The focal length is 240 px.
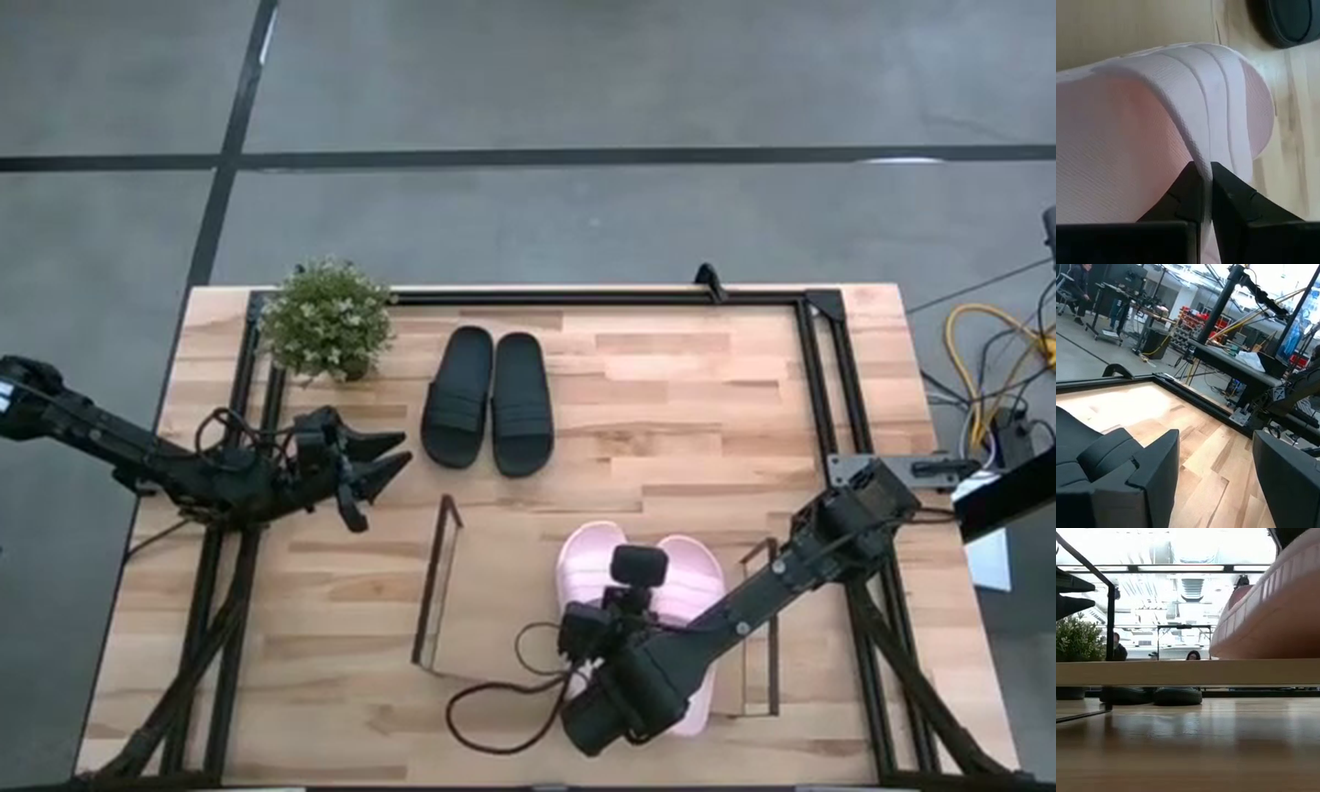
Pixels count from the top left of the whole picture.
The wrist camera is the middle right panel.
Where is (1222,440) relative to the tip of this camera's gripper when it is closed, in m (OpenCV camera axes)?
(0.079, 0.098, 0.516)

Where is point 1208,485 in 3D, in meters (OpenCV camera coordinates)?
(0.037, 0.159, 0.418)

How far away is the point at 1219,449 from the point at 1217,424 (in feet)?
0.501

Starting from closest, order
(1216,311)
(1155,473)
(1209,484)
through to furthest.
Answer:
(1155,473), (1209,484), (1216,311)

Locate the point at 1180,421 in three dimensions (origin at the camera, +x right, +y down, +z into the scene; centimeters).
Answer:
(-1.9, 6.5, 61.6)

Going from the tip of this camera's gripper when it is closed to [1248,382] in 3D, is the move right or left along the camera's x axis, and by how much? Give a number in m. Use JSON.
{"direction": "right", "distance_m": 0.258}

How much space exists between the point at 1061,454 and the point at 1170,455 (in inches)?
8.53

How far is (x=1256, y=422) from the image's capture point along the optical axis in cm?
71.5

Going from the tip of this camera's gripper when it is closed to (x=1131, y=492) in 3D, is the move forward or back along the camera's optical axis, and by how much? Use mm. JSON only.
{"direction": "back", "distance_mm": 57}

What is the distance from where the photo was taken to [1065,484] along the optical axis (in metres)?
0.229

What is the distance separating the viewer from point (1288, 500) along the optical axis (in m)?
0.072

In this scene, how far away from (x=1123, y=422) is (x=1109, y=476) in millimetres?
436

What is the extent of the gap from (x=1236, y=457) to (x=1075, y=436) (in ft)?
1.204

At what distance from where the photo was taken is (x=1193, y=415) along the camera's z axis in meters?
0.694

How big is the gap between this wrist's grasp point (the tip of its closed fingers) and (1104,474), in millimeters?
206

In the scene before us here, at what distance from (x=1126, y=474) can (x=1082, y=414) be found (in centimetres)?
42.4

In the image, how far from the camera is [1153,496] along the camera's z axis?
6.3 centimetres

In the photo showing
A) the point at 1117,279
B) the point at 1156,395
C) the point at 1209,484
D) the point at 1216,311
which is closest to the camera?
the point at 1209,484

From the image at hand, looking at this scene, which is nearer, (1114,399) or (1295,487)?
(1295,487)

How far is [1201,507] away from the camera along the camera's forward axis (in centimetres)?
36.2

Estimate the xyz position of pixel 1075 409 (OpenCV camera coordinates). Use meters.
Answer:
(-0.212, 0.026, 0.452)

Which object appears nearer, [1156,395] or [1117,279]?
[1156,395]

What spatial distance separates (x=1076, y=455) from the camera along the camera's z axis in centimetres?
30.4

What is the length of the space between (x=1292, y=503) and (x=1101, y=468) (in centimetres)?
24.6

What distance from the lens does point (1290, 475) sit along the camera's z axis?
70 millimetres

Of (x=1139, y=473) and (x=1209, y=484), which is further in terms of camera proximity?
(x=1209, y=484)

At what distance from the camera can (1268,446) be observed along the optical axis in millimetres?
85
